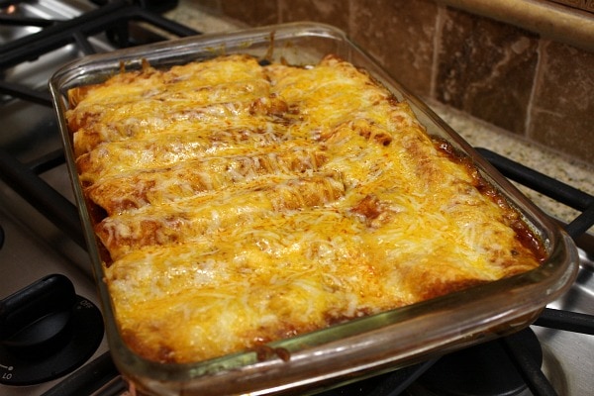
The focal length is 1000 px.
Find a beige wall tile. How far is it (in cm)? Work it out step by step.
Position in the image: (486, 69)
Endpoints: (448, 9), (525, 132)
Apparent span = √((525 − 448)² + (132 − 9)²) = 145 px
Physical span ≈ 9.9 cm
Distance from the camera = focal length × physical span ÷ apparent span = 1000 × 9.9 ÷ 145 = 68.3 cm
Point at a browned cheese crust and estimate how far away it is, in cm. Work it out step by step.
Position in the image: (277, 202)
Endpoints: (83, 186), (539, 242)
Apparent span = √((539 − 83)² + (242 − 186)²) = 459 px
Physical span ≈ 24.8 cm
Distance from the camera = focal length × physical span ÷ apparent span = 1000 × 24.8 ÷ 459 = 54.0 cm
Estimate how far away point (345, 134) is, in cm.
58.6
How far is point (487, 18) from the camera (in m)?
0.660
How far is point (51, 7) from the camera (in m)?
0.879
